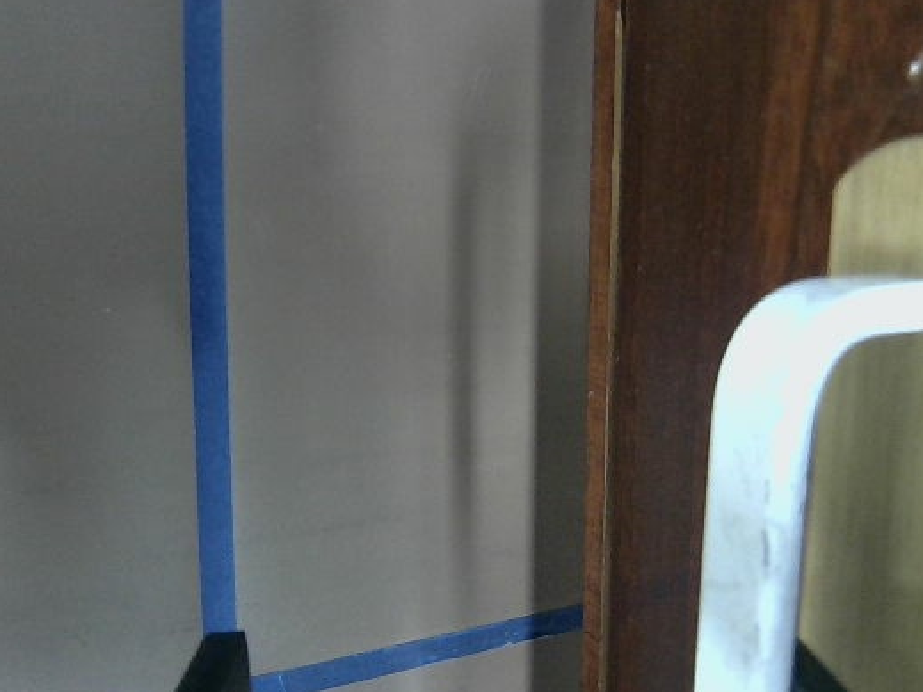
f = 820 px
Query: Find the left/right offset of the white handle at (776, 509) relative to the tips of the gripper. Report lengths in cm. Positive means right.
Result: 4.1
